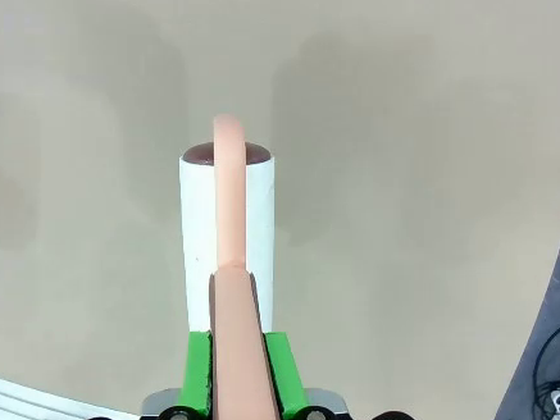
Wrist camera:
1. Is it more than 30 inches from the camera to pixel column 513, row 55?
No.
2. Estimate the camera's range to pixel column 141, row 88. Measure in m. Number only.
0.328
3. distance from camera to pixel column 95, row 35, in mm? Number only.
319
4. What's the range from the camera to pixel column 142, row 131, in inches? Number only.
13.2
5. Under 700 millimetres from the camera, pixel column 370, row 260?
Yes.
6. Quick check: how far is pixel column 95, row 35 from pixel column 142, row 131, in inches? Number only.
3.4
